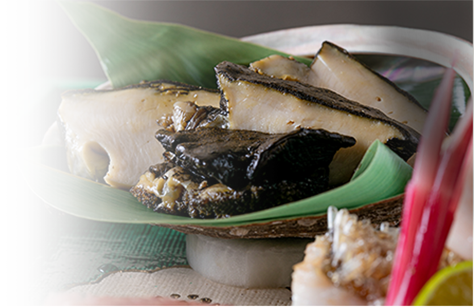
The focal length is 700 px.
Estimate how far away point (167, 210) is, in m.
0.215
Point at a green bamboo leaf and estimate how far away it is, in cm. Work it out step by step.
Pixel: (128, 209)
Edges: (29, 186), (403, 189)
Span in the image = sqrt((403 - 29)^2 + (189 - 186)^2) = 374 px
True span: about 11.3 cm
Distance = focal length * true span / span in the image = 700 * 11.3 / 374 = 21.1 cm
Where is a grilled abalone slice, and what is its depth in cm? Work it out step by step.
Pixel: (238, 170)
Edges: (130, 191), (353, 143)
Span in the image = sqrt((353 - 130)^2 + (191 - 143)^2) = 228 px
True span: about 6.6 cm
Distance = focal length * true span / span in the image = 700 * 6.6 / 228 = 20.3 cm
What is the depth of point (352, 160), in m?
0.219
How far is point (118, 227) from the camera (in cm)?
27.8
